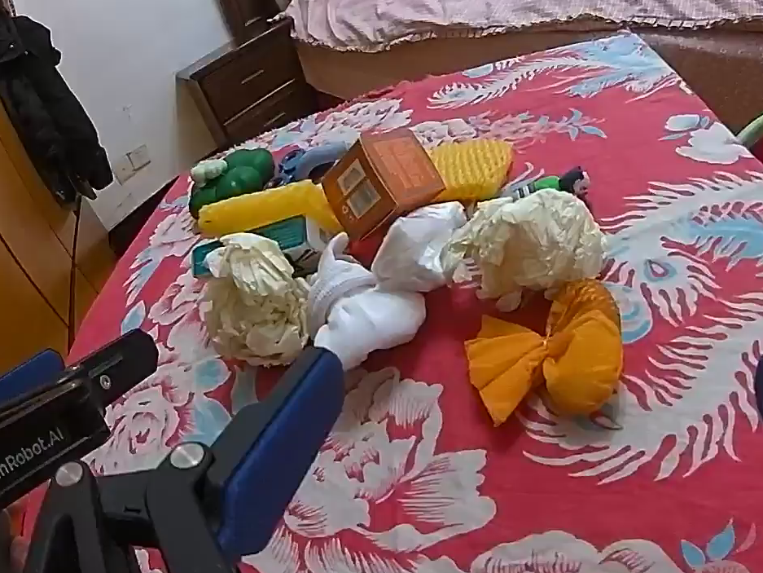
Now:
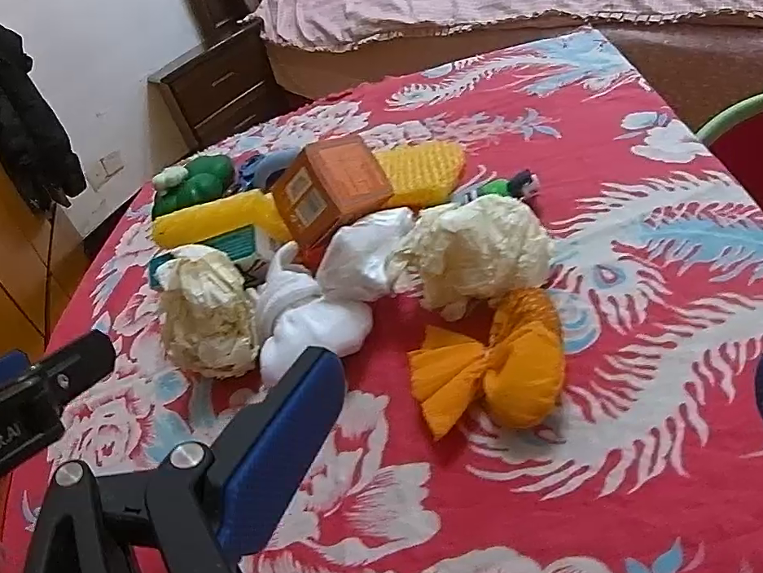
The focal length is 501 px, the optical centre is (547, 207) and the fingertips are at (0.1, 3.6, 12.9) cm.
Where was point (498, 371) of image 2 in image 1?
[557, 359]
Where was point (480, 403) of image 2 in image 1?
[538, 390]
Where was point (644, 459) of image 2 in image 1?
[698, 444]
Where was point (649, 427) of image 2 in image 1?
[702, 414]
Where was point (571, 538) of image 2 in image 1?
[628, 521]
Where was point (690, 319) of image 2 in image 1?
[738, 312]
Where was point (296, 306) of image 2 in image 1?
[351, 295]
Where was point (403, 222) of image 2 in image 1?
[455, 216]
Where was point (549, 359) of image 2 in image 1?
[609, 346]
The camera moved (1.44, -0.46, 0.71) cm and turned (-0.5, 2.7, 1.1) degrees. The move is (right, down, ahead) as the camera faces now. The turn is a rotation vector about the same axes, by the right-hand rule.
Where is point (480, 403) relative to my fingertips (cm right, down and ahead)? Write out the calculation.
Same point in image 1: (538, 390)
Lens distortion: small
With the camera's turn undone = (538, 390) rotated by (0.5, -2.7, -1.1) degrees = (518, 386)
Parallax in x = 518 - 480 = 38 px
Pixels from centre = 518 - 547 = -29 px
Depth = (focal length * move right - pixels from centre * move ahead) / parallax = (501 * 1.44 - (-29) * 0.71) / 38 = (721.44 - (-20.59)) / 38 = 742.03 / 38 = 19.5 cm
Right of the camera ≈ -2.8 cm
Down from the camera ≈ 8.1 cm
From the fingertips = (right, down, depth) - fingertips = (-2.8, 8.1, 19.5) - (0.1, 3.6, 12.9) = (-2.9, 4.5, 6.6) cm
Is that point where the fingertips would close? no
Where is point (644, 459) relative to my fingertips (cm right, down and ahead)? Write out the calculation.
Same point in image 1: (698, 444)
Lens distortion: too large to triangulate
Depth by eye ≈ 15.6 cm
Right of the camera ≈ 3.4 cm
Down from the camera ≈ 8.7 cm
From the fingertips = (right, down, depth) - fingertips = (3.4, 8.7, 15.6) - (0.1, 3.6, 12.9) = (3.3, 5.1, 2.7) cm
Is that point where the fingertips would close? no
